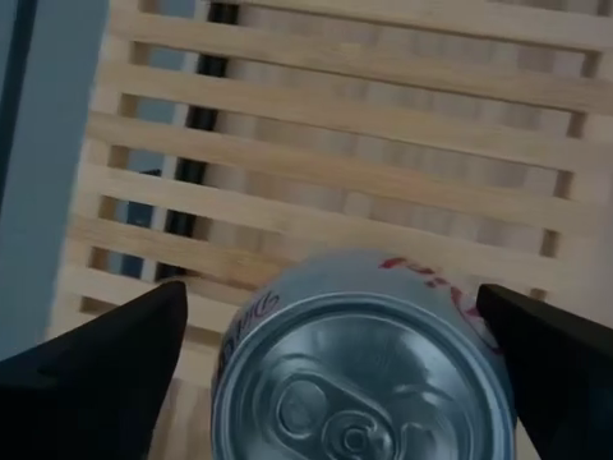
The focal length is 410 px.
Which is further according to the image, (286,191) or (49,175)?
(49,175)

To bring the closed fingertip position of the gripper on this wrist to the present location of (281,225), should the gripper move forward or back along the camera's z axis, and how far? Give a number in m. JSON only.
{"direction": "forward", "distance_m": 0.088}

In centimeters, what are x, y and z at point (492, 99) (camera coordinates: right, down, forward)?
(8.4, -5.9, 18.6)

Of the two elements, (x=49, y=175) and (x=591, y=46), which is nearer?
(x=591, y=46)

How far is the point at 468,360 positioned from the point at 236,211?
13.9 cm

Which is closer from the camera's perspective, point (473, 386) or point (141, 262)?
point (473, 386)

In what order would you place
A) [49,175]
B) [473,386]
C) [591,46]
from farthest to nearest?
[49,175] > [591,46] > [473,386]

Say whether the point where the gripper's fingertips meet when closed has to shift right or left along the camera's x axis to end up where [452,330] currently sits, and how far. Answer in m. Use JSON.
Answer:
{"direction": "right", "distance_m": 0.020}

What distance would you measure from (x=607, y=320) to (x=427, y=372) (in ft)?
1.105

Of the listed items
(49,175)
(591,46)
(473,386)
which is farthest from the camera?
(49,175)

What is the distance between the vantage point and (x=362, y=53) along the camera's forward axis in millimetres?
194

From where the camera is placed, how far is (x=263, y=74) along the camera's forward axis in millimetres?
202

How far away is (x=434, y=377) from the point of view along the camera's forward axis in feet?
0.273

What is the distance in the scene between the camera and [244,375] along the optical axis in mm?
88

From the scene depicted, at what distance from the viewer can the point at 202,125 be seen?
0.677ft

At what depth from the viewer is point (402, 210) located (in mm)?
192

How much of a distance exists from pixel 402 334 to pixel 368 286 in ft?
0.039

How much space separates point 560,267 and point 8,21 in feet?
5.414

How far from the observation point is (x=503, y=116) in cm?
18.7

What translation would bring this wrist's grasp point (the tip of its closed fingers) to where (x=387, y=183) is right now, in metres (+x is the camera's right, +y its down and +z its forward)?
(0.027, -0.042, 0.082)

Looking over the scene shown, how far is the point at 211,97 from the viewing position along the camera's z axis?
0.202 metres

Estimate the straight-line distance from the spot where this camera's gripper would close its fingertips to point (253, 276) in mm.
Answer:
95

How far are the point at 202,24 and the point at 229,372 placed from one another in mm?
178

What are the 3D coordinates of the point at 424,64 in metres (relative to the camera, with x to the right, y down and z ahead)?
(0.054, -0.076, 0.190)

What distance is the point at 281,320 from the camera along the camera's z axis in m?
0.086

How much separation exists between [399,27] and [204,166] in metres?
0.114

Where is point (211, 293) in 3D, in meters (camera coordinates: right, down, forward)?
(-0.048, 0.032, 0.206)
